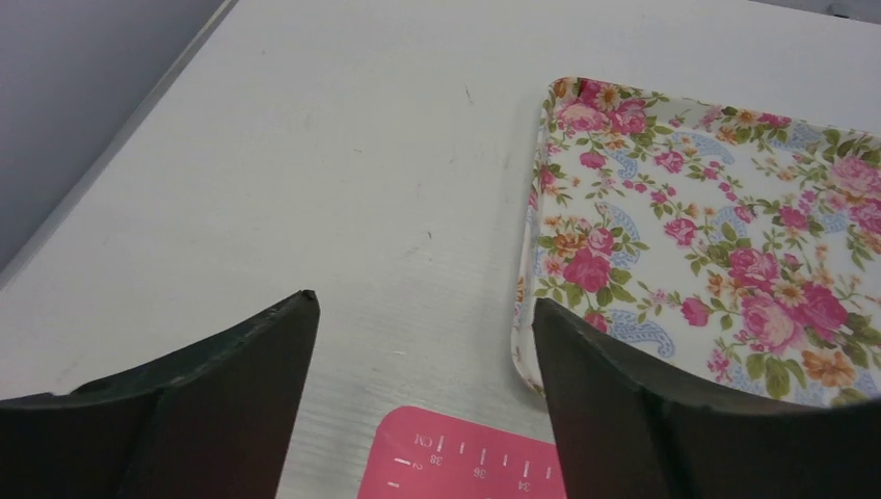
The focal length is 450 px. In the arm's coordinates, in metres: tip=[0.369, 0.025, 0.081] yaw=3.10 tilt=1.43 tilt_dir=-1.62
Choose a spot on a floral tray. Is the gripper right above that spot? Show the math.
Floral tray: pixel (701, 243)
Going straight down, the gripper lands at: (417, 372)
Error right in the image: about 0.158 m
Error up in the image: about 0.076 m
Image right, in the arm's axes = (cos(yaw), sin(yaw)) = (cos(3.10), sin(3.10)) = (-0.999, 0.042)
Image up, in the arm's axes = (-sin(yaw), cos(yaw)) = (-0.042, -0.999)
Move = error right * image right + error up * image up = 0.158 * (-0.999, 0.042) + 0.076 * (-0.042, -0.999) = (-0.161, -0.069) m
Target = tip + move = (0.369, 0.025) + (-0.161, -0.069) = (0.208, -0.044) m
Distance to move = sqrt((-0.161)^2 + (-0.069)^2) = 0.175 m
Lined up (within 0.02 m)? 0.175 >= 0.02, so no
